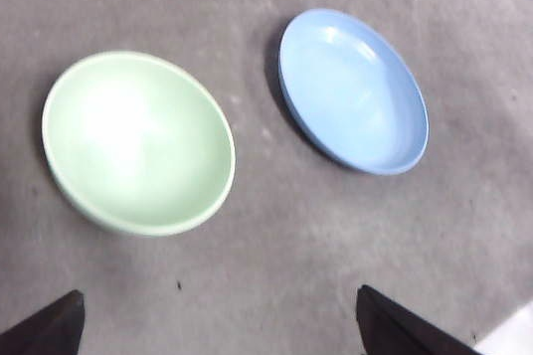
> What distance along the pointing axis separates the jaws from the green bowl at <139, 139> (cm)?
roughly 25.0cm
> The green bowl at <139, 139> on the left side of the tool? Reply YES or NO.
YES
